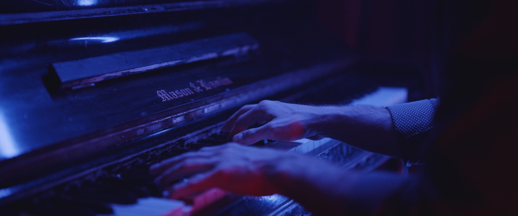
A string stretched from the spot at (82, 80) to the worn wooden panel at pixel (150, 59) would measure 15.6 cm.
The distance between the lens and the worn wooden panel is 89.2 cm.
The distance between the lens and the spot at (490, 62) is 55.5 cm.
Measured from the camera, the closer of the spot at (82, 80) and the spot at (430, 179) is the spot at (430, 179).
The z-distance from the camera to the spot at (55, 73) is 75.7 cm.
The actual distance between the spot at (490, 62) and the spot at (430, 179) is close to 16.8 cm.
